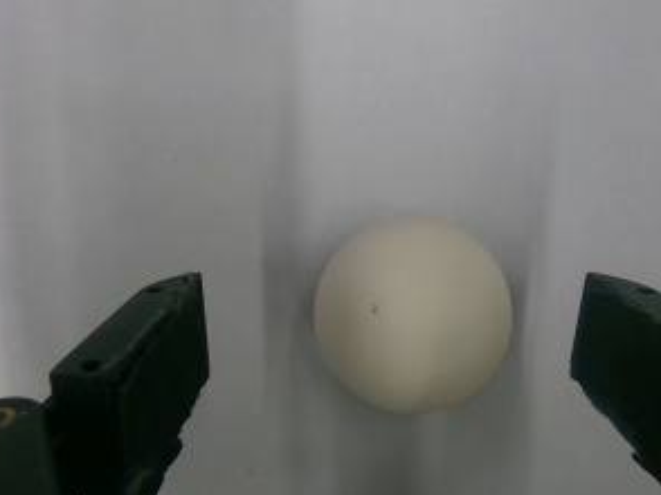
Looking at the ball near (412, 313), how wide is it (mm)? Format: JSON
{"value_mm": 39}
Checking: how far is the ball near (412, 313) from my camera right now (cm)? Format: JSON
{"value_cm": 8.5}
